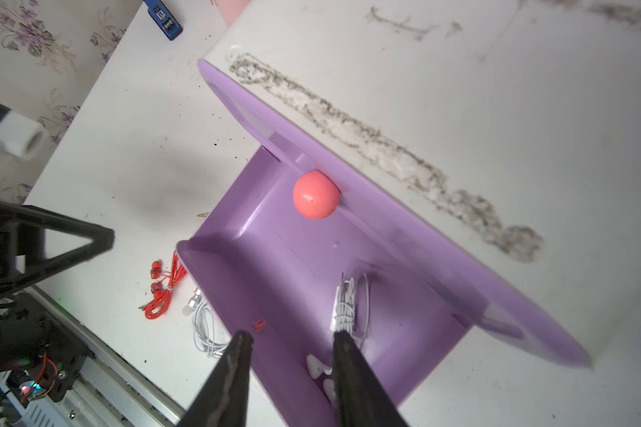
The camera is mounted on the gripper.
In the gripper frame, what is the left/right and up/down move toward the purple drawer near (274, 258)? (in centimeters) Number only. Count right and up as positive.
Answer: -1.4, -7.7
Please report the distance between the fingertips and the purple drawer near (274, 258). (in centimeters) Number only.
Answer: 16.4
